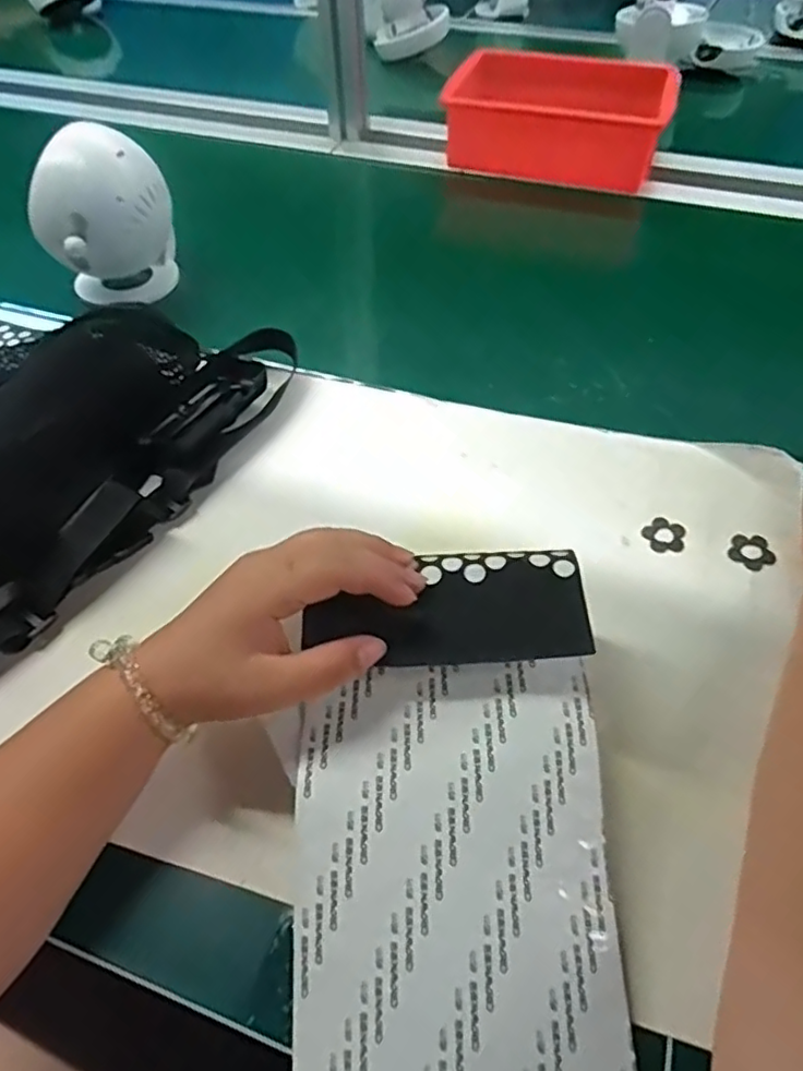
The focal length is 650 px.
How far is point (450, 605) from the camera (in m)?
0.307
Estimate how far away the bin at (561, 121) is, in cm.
76.8
